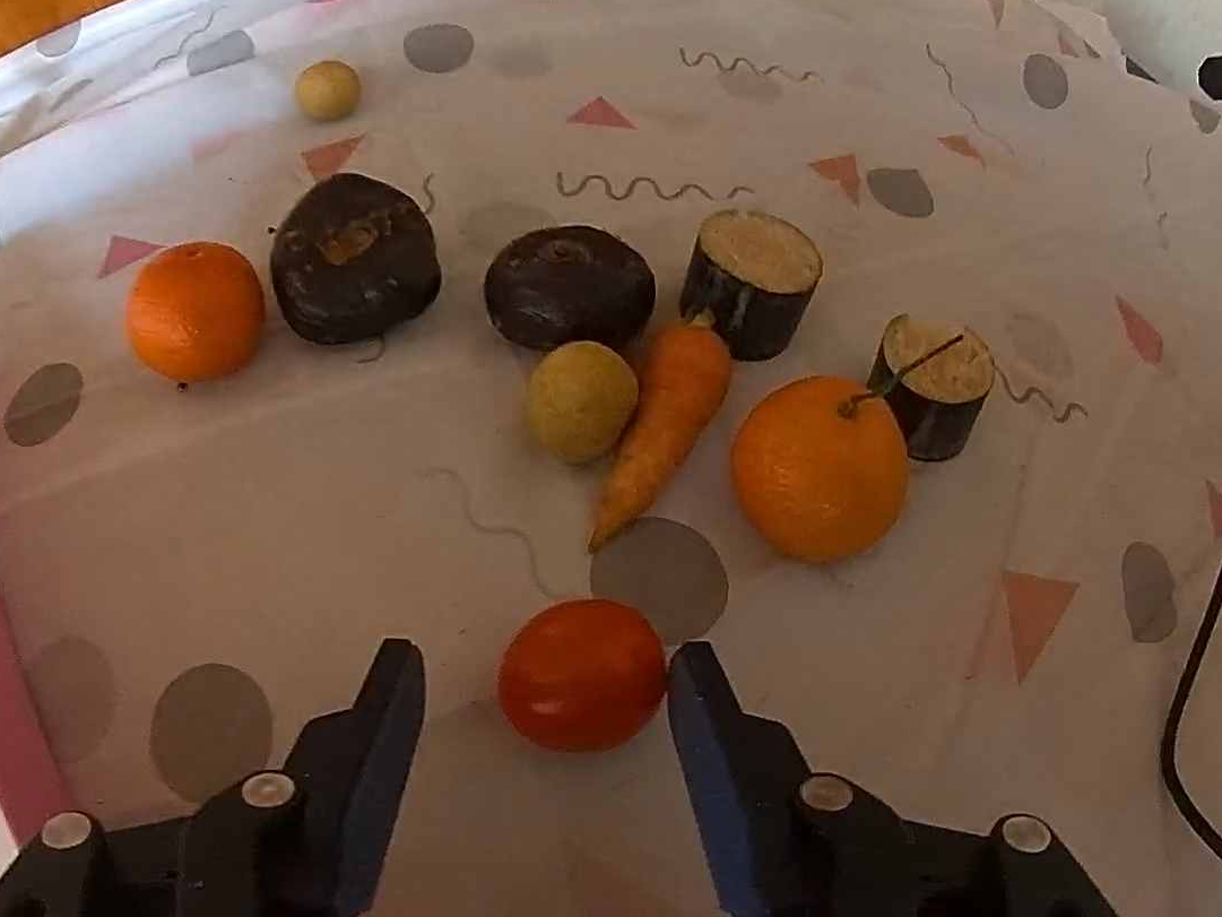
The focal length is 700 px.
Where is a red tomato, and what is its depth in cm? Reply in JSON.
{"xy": [582, 678], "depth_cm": 11.5}
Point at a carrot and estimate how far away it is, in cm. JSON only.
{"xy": [690, 363], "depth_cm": 16.0}
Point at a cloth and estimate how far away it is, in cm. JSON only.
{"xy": [206, 556], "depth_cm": 15.0}
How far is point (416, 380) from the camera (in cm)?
17.7
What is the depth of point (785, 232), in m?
0.176
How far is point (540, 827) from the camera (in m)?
0.122
